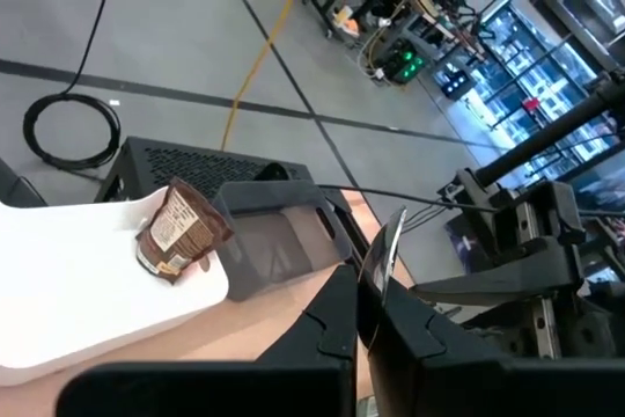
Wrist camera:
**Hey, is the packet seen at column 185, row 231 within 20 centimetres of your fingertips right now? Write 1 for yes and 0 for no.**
0

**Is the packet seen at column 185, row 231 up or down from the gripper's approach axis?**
down

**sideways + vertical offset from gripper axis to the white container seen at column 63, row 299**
25.0 centimetres left and 13.9 centimetres down

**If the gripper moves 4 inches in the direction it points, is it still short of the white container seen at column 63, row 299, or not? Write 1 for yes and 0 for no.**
1

